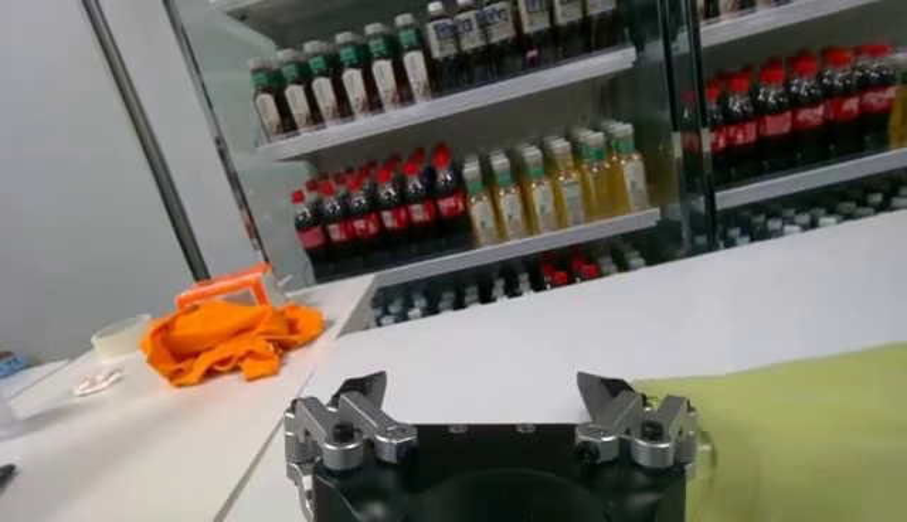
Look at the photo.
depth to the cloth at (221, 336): 26 in
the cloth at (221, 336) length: 9 in
